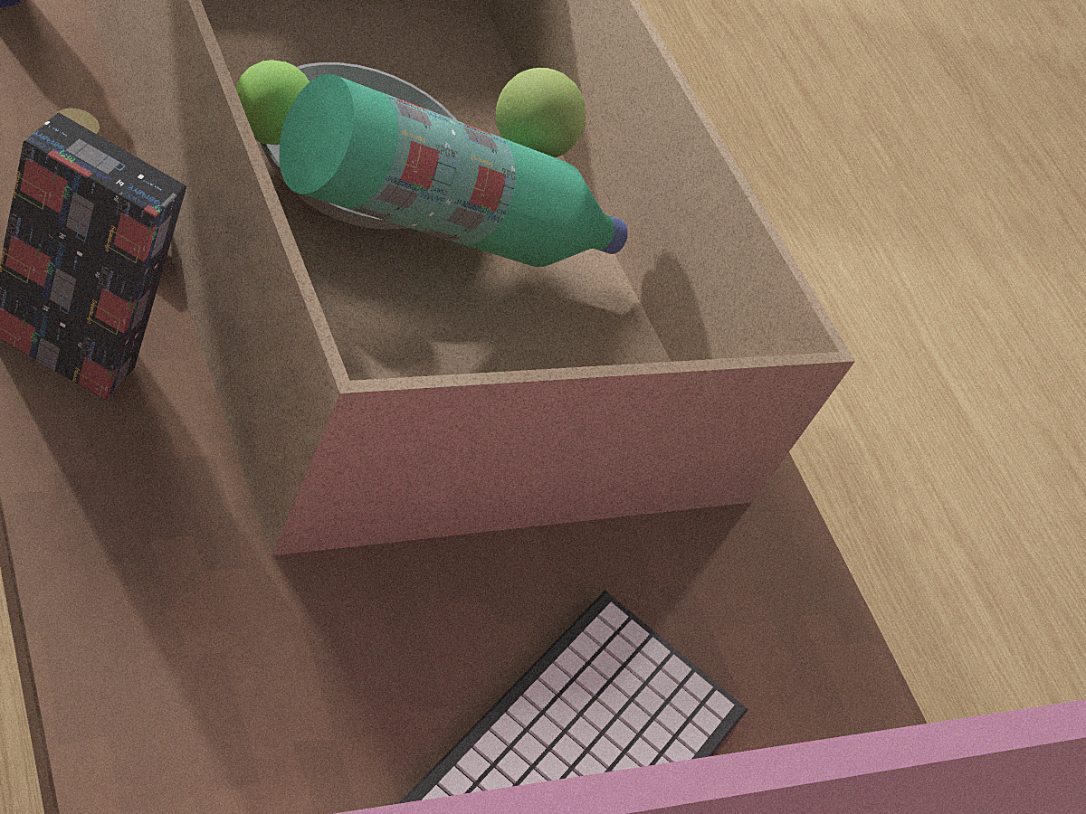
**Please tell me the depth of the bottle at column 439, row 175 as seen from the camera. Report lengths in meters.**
1.24

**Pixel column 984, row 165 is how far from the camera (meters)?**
3.14

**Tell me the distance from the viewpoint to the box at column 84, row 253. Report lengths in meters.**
1.10

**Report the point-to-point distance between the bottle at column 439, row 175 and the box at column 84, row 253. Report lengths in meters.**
0.27

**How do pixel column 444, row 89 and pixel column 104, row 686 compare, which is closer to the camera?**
pixel column 104, row 686

